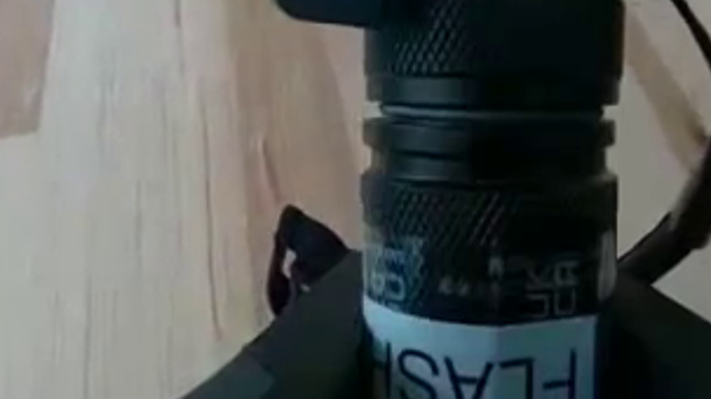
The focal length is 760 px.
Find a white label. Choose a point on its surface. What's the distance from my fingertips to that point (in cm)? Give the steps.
Where the fingertips would meet: at (467, 284), depth ≈ 11.0 cm
White label: at (482, 388), depth ≈ 7.5 cm
Forward = object depth - fingertip depth = 7.5 - 11.0 = -3.5 cm
Right of the fingertips ≈ -0.2 cm
Down from the fingertips ≈ 0.4 cm
Total distance = √(forward² + right² + down²) = √((-3.5)² + (-0.2)² + 0.4²) = 3.5 cm
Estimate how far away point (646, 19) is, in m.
0.220
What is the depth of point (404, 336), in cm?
7.8
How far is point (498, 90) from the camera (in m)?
0.073
